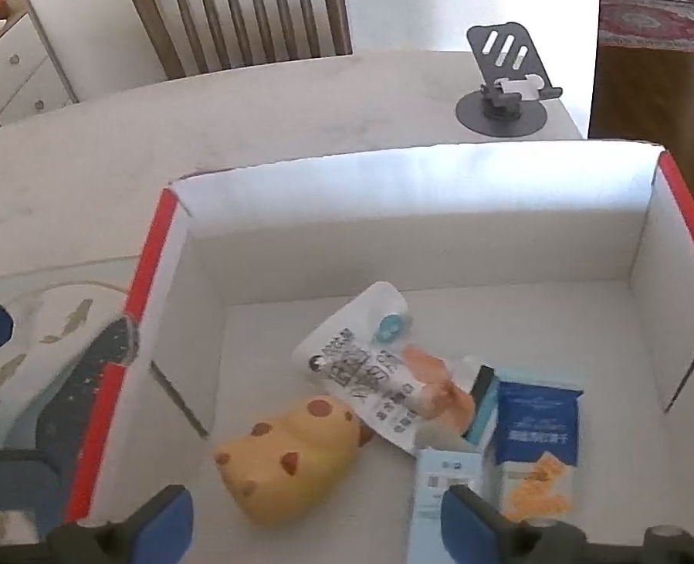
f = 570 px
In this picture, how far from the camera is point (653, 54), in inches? 79.4 in
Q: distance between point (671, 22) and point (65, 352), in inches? 112.0 in
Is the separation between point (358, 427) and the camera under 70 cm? yes
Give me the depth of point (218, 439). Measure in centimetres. 31.9 cm
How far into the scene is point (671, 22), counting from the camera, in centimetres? 220.8 cm
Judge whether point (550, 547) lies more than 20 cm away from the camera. no
